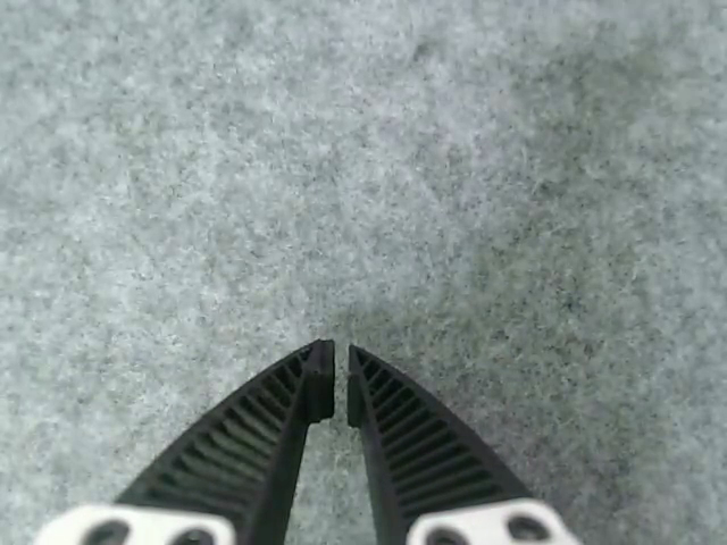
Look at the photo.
Question: How far away from the viewer does the surface at (x=241, y=52) sit in centimetres?
Answer: 15

Question: If I'm looking through this camera, how far away is the surface at (x=694, y=378) in centimetres?
Answer: 14

Question: does the surface at (x=191, y=382) exceed 30cm in distance from the camera
True or false?
Answer: false

Question: What's the range from the camera to the surface at (x=256, y=61) in centimetres?
Answer: 15

Question: I need the actual distance from the surface at (x=256, y=61) to the surface at (x=198, y=154), not the on-screen one. Give it in centimetres.
Answer: 3

Question: Checking: how far is the surface at (x=336, y=151) from my camera right now in centimetres?
Answer: 14

